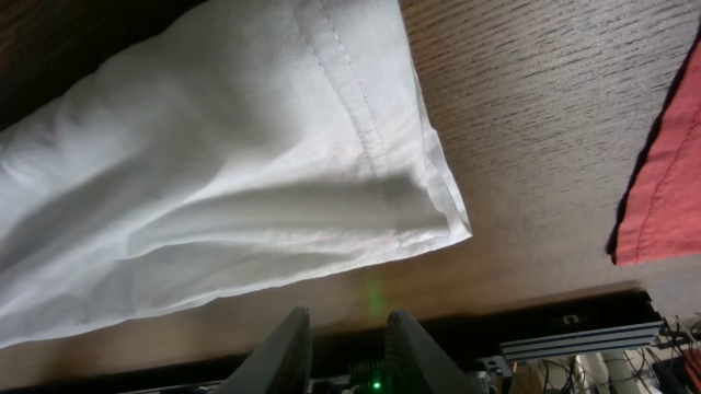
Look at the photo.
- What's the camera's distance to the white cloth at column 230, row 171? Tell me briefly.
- 5.0 in or so.
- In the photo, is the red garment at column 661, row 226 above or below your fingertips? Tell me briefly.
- In the photo, the red garment at column 661, row 226 is above the fingertips.
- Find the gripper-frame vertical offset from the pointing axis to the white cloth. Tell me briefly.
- 1.0 in up relative to the gripper axis.
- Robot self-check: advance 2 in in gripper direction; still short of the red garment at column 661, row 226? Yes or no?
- Yes
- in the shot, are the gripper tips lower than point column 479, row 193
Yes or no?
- Yes.
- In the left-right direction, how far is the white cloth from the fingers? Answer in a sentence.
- That's 1.7 in left.
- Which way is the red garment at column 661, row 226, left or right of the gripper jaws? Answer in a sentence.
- It's right for the red garment at column 661, row 226.
